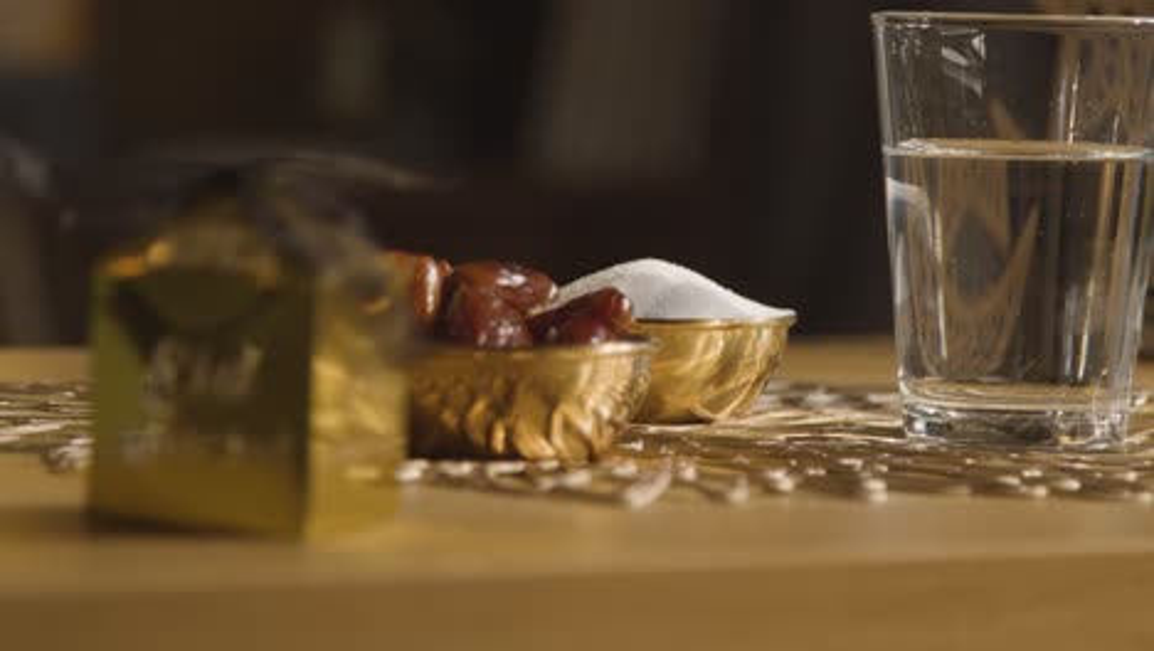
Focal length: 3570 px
Tell me the width of the gold wrapped present in the real world. Roughly is fine.

0.06m

How far does the camera sit from the gold bowl at 526,400?
A) 1.41m
B) 0.84m

B

Give me the range from the camera to the white sugar mound.
A) 0.46m
B) 0.93m

B

